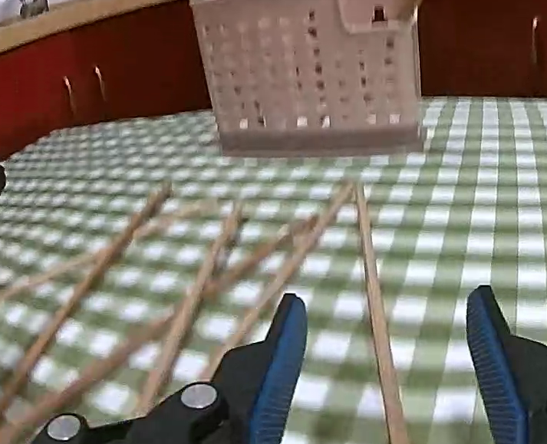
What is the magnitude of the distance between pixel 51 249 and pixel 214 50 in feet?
0.680

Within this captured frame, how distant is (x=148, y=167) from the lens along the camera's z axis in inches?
17.72

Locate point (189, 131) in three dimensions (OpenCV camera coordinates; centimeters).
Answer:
(-9.9, -10.0, 52.8)

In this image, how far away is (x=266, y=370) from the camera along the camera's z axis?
0.094 m

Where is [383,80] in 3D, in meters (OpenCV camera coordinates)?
(0.080, -0.106, 0.335)

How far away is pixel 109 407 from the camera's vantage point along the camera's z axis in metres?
0.193

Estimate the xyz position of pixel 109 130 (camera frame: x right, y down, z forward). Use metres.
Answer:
(-0.230, -0.119, 0.614)

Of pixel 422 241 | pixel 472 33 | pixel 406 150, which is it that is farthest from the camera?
pixel 472 33

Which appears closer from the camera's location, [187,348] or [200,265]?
[187,348]

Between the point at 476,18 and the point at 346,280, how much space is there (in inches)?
21.49

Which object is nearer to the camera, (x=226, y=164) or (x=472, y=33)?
(x=226, y=164)

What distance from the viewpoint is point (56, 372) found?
0.718ft

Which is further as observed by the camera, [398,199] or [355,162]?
[355,162]

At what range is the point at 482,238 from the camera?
0.244 metres

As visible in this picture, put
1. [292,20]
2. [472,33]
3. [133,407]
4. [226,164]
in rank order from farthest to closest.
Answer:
1. [472,33]
2. [226,164]
3. [292,20]
4. [133,407]

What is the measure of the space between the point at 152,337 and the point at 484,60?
0.616 metres

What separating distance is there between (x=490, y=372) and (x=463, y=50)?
26.25 inches

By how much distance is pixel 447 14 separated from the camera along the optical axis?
628mm

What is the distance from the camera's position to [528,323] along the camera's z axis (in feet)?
0.595

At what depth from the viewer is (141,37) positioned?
2.855ft

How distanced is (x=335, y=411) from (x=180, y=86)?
894 millimetres

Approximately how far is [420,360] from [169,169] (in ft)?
1.038

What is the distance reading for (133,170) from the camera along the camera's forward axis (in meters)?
0.454
